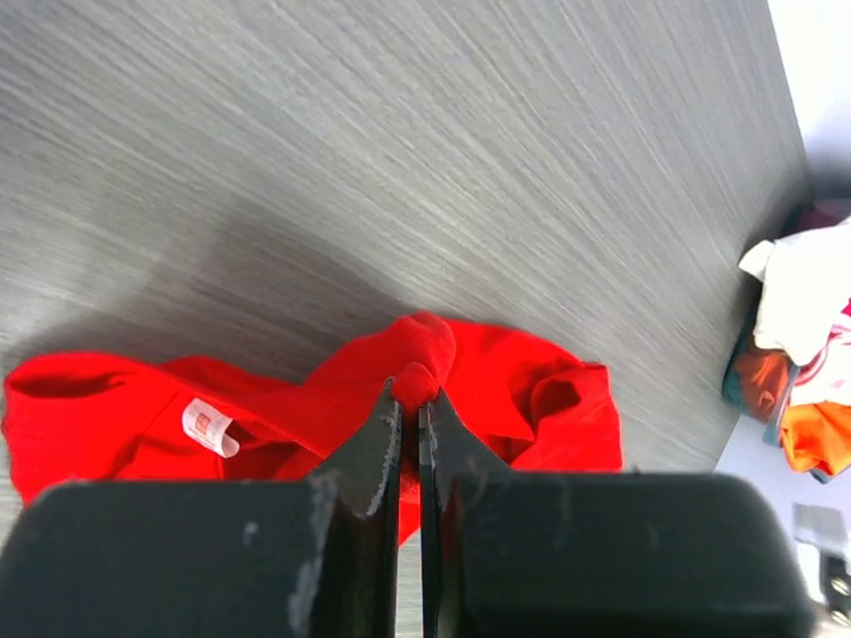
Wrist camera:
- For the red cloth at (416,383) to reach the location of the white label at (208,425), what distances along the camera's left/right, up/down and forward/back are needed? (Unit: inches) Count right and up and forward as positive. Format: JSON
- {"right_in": -3.9, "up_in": -1.3, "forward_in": 4.2}
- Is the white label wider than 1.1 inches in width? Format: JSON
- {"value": false}
